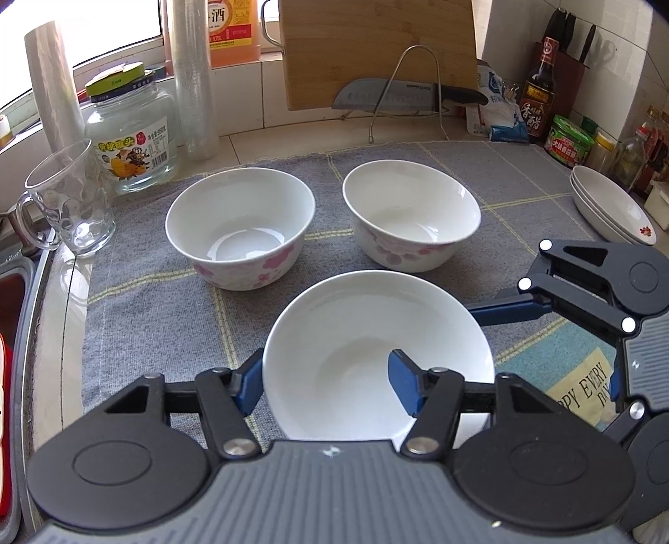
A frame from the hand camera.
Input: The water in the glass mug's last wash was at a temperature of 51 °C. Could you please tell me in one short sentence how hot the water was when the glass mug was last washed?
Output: The water was at 51 °C.
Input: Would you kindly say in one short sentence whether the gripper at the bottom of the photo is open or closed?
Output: The gripper is open.
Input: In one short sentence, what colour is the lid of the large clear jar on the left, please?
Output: The lid is green.
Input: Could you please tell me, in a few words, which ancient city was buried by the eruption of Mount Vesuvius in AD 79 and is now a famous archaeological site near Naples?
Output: The Roman city of Pompeii
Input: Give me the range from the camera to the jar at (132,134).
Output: Approx. 0.251 meters.
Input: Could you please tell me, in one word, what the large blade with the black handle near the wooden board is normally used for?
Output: Cutting
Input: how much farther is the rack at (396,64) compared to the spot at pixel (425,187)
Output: Approx. 0.089 meters.
